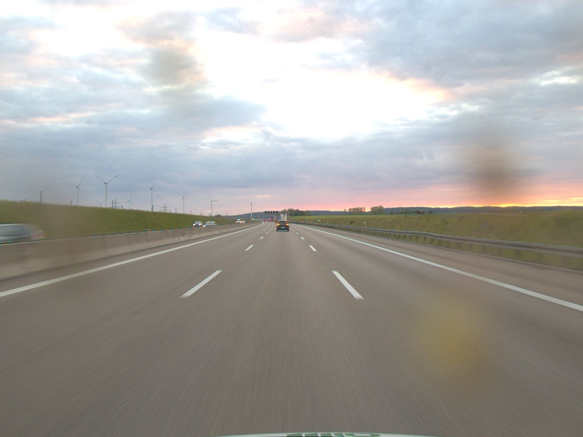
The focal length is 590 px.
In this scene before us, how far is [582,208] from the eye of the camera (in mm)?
26582

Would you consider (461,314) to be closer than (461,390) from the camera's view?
No

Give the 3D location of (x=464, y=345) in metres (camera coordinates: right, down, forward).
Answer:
(2.16, 1.51, 7.32)

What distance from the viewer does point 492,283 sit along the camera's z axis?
1462 centimetres

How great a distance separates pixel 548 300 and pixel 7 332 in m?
9.65

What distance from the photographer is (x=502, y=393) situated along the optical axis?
5.29m

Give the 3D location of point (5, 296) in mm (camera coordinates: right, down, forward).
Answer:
(-5703, 1482, 11849)

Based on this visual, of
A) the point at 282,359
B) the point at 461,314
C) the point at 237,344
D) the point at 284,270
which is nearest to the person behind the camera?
the point at 282,359

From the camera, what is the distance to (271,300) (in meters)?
11.5

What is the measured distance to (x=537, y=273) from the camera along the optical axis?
17.5 metres

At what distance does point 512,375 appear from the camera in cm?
590

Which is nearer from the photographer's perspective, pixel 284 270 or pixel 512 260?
pixel 284 270

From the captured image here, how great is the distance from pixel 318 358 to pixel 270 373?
0.91 metres

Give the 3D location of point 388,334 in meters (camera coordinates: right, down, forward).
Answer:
(1.32, 1.52, 8.03)

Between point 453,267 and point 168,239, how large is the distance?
19.4 metres

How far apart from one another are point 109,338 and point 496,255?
20708 mm

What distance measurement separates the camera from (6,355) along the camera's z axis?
267 inches

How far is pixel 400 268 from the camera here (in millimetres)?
19303

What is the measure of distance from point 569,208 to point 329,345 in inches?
892

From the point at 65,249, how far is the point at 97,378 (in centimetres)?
1381

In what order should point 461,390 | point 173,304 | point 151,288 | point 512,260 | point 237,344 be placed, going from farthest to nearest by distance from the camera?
point 512,260 > point 151,288 > point 173,304 > point 237,344 > point 461,390

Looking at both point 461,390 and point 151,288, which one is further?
point 151,288

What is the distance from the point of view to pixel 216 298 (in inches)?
462
